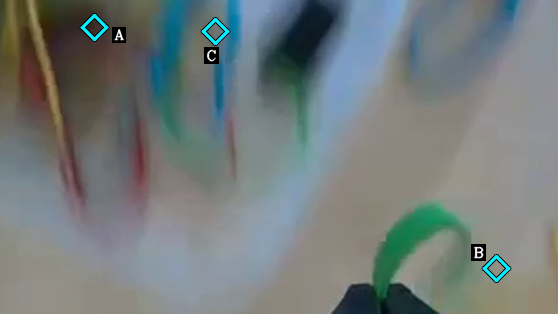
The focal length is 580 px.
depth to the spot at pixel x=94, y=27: 26.6 centimetres.
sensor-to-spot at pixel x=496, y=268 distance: 26.0 centimetres.
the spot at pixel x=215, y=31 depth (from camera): 27.1 centimetres.
